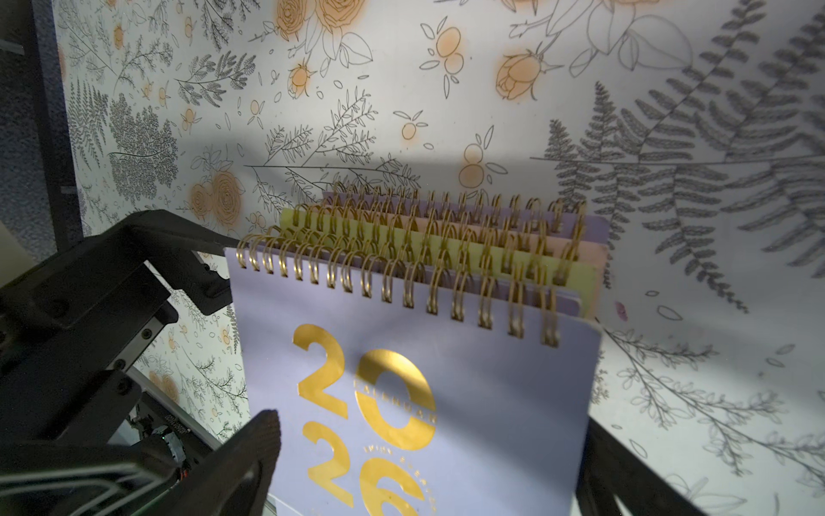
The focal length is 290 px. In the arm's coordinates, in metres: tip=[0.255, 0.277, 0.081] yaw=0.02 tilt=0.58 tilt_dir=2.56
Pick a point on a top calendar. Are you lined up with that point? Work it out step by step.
Top calendar: pixel (469, 379)
Going straight down, the gripper lands at: (427, 412)
Offset right in the image ~ 0.015 m
Offset up in the image ~ 0.017 m
Image right, in the arm's axes = (cos(yaw), sin(yaw)) = (cos(0.02), sin(0.02)) = (1.000, 0.020)
Image up, in the arm's axes = (-sin(yaw), cos(yaw)) = (-0.020, 1.000)
Move = offset right * image right + offset up * image up = 0.015 * (1.000, 0.020) + 0.017 * (-0.020, 1.000) = (0.015, 0.017) m
Target = tip + move = (0.255, 0.277) + (0.015, 0.017) = (0.270, 0.294) m
Distance to move = sqrt(0.015**2 + 0.017**2) = 0.023 m
Lined up (within 0.02 m)? 0.023 >= 0.02, so no
